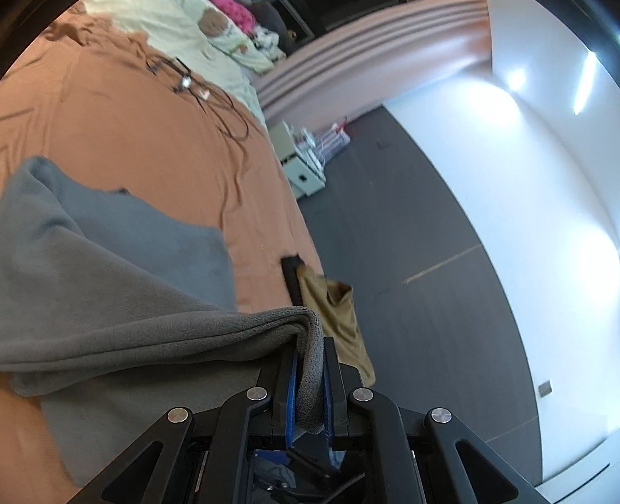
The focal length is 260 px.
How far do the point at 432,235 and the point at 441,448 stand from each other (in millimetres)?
1487

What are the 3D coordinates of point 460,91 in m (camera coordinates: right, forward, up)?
(1.144, 1.414, 1.262)

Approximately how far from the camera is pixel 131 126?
350 mm

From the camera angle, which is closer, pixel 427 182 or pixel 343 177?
pixel 427 182

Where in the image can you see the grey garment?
(96, 304)

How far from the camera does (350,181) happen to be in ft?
5.451

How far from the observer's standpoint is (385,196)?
1.534 meters

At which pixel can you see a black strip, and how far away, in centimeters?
[292,278], 58.9 centimeters

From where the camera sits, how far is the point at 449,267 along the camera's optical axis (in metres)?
1.284

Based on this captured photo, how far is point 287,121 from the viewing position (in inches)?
60.40

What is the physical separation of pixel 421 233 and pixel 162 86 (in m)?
1.409

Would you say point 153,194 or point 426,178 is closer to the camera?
point 153,194

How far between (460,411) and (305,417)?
1.525 metres

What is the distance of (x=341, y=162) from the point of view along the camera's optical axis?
1.716m

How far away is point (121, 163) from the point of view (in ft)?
1.024

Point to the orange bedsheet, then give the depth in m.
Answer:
(118, 126), 0.321 m

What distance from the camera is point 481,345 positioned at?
3.624ft

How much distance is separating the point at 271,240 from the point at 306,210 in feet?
3.864

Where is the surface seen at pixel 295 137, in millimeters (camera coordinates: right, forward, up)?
(-86, 1491, 724)
